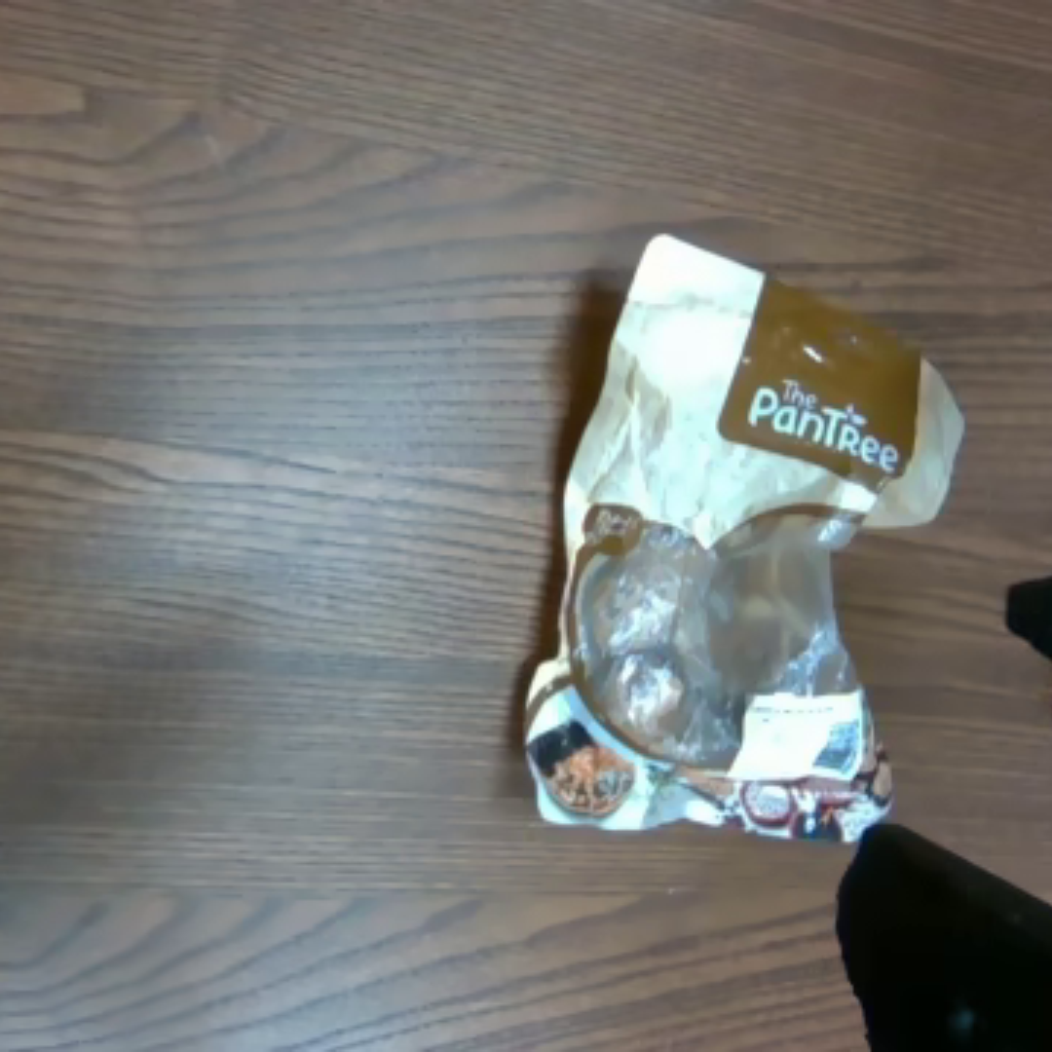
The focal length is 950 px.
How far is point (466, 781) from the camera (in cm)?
36.4
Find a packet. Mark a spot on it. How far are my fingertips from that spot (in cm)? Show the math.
Where the fingertips would meet: pixel (377, 864), depth ≈ 9.5 cm
Packet: pixel (770, 442), depth ≈ 32.7 cm
Ahead = object depth − fingertip depth = 32.7 − 9.5 = 23.2 cm
Right of the fingertips ≈ 13.3 cm
Down from the fingertips ≈ -6.3 cm
Straight-line distance = √(ahead² + right² + down²) = √(23.2² + 13.3² + (-6.3)²) = 27.5 cm
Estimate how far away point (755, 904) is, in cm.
39.5
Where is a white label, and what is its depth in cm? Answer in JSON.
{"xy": [802, 732], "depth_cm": 34.6}
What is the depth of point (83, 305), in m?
0.33
